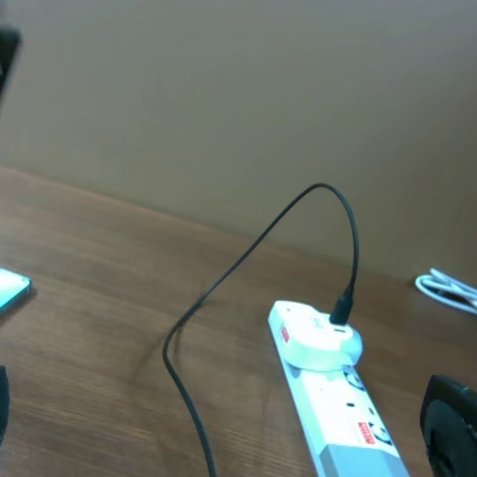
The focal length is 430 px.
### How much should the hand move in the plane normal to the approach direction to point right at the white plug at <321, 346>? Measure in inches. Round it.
3 right, 6 down

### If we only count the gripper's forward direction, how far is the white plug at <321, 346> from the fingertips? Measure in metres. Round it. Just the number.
0.22

